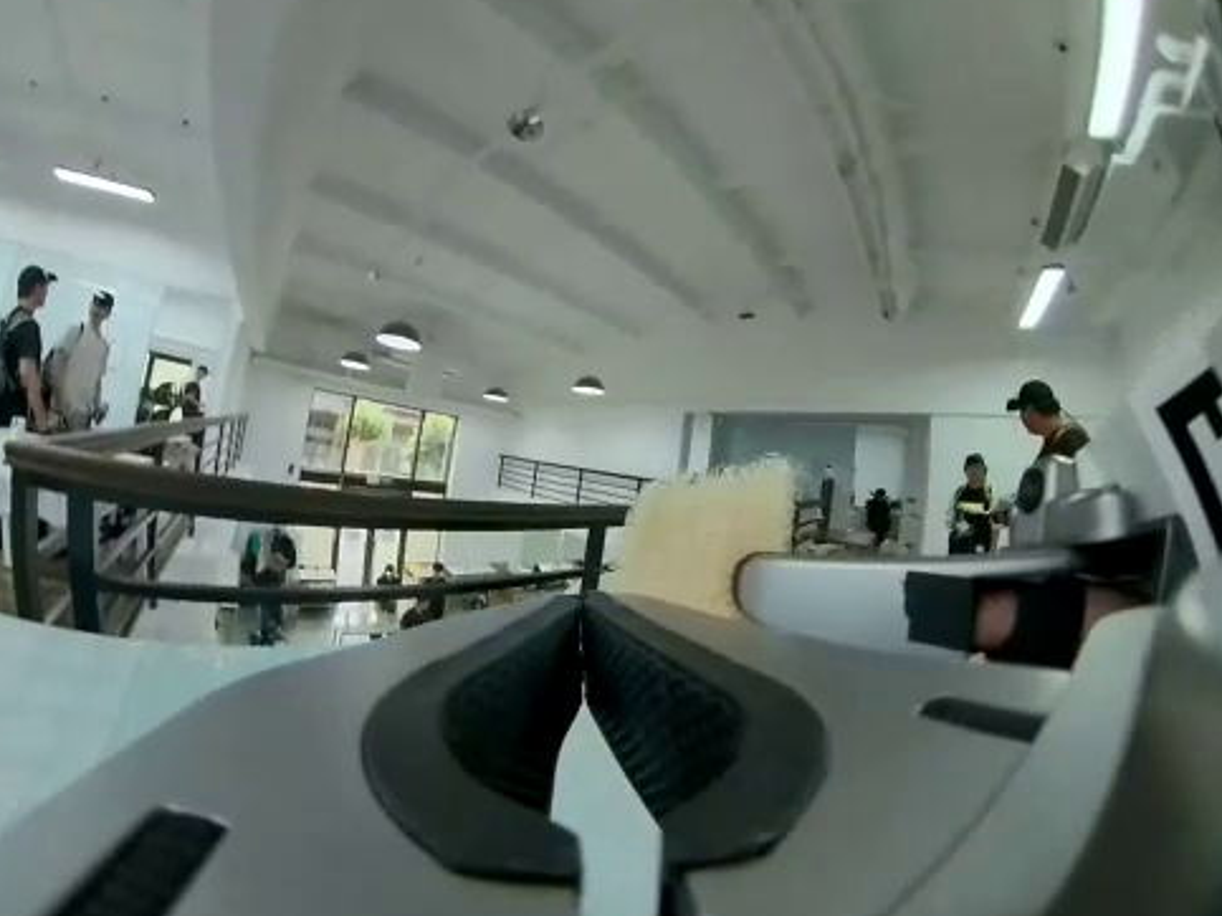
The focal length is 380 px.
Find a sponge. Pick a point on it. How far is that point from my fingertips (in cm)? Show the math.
Where the fingertips would meet: pixel (604, 589), depth ≈ 11.0 cm
Sponge: pixel (707, 535), depth ≈ 13.3 cm
Forward = object depth − fingertip depth = 13.3 − 11.0 = 2.3 cm
Right of the fingertips ≈ 3.9 cm
Down from the fingertips ≈ -0.9 cm
Total distance = √(forward² + right² + down²) = √(2.3² + 3.9² + (-0.9)²) = 4.6 cm
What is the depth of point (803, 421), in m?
4.640
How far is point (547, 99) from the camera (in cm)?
225.8
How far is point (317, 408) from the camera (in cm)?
533.1
